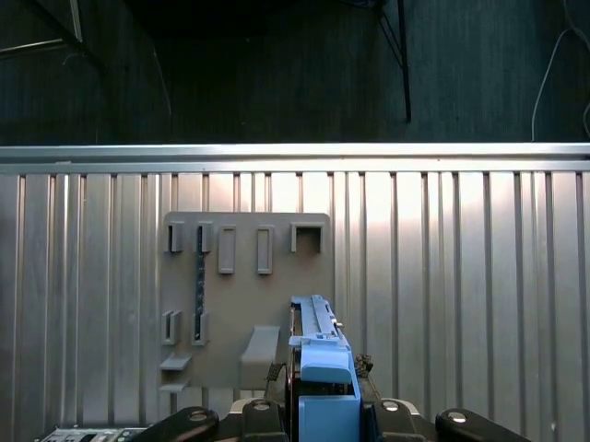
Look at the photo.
Input: Looking at this photo, what's the depth of point 546,316?
Output: 0.45 metres
Input: Point 392,402 is how far from the camera?
Output: 0.11 metres
Input: Estimate how far from the lens point 132,72 is.
Output: 1.28 metres
Input: How much distance lies between point 325,115 and point 392,402, point to point?
Output: 1.21 metres
Input: Tell me how far into the scene point 325,115 sits, measured from the camera.
Output: 1.25 metres
